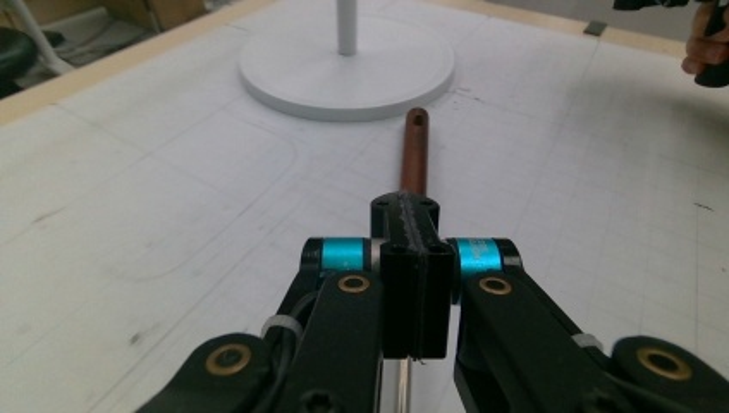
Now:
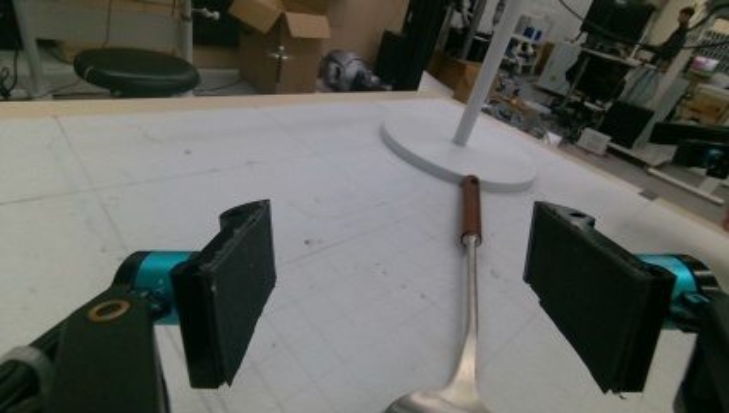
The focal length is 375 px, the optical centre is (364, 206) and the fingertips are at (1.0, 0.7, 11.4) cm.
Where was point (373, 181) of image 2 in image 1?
[234, 169]
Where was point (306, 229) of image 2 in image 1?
[134, 313]
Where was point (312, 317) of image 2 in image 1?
out of view
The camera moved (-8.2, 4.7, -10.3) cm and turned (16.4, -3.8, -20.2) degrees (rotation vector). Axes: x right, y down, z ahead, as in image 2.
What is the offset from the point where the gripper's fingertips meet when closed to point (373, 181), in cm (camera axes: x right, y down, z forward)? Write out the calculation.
In image 1: (234, 169)
Lens distortion: small
Corrected for the turn = (234, 169) rotated by (-16.4, 3.8, 20.2) degrees = (263, 237)
Parallax in x = 263 - 373 = -110 px
Pixels from centre = 263 - 364 = -101 px
Depth = (focal length * move right - pixels from centre * move ahead) / parallax = (375 * (-8.2) - (-101) * (-10.3)) / (-110) = (-3075 - 1040.3) / (-110) = -4115.3 / (-110) = 37.4 cm
Right of the camera = (x - centre x) * depth / focal length = (373 - 364) * 37.4 / 375 = 0.9 cm
Down from the camera = (y - centre y) * depth / focal length = (181 - 206) * 37.4 / 375 = -2.5 cm
From the fingertips = (right, down, depth) - fingertips = (0.9, -2.5, 37.4) - (1.0, 0.7, 11.4) = (-0.1, -3.2, 26.0) cm
Between the fingers? no
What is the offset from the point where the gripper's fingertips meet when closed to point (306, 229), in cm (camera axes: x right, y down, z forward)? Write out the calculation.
In image 1: (134, 313)
Lens distortion: small
Corrected for the turn = (134, 313) rotated by (-16.4, 3.8, 20.2) degrees = (104, 340)
Parallax in x = 104 - 306 = -202 px
Pixels from centre = 104 - 364 = -260 px
Depth = (focal length * move right - pixels from centre * move ahead) / parallax = (375 * (-8.2) - (-260) * (-10.3)) / (-202) = (-3075 - 2678) / (-202) = -5753 / (-202) = 28.5 cm
Right of the camera = (x - centre x) * depth / focal length = (306 - 364) * 28.5 / 375 = -4.4 cm
Down from the camera = (y - centre y) * depth / focal length = (229 - 206) * 28.5 / 375 = 1.7 cm
From the fingertips = (right, down, depth) - fingertips = (-4.4, 1.7, 28.5) - (1.0, 0.7, 11.4) = (-5.4, 1.0, 17.1) cm
Between the fingers? no
